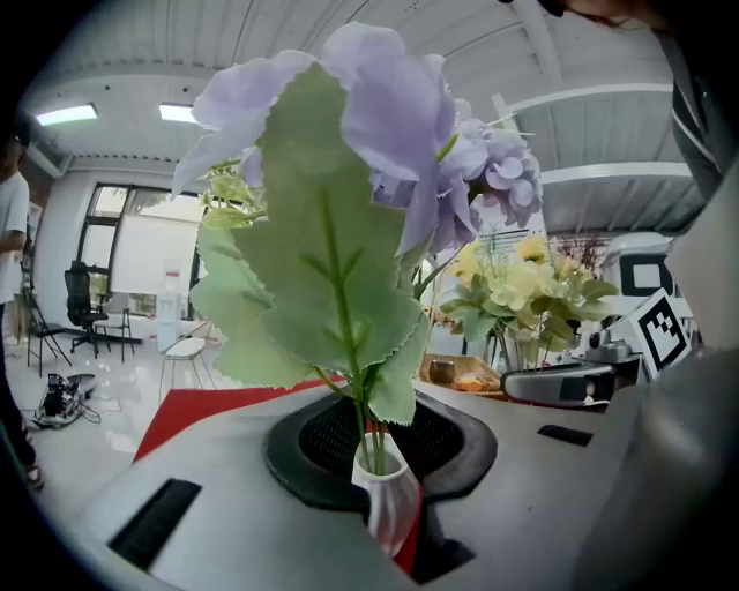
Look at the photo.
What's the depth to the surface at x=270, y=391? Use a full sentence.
The range from the camera to the surface at x=270, y=391 is 32.4 centimeters.
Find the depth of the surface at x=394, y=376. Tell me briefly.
The scene depth at the surface at x=394, y=376 is 7.7 centimeters.
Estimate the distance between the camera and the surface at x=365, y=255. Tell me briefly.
The surface at x=365, y=255 sits 6.3 centimeters from the camera.
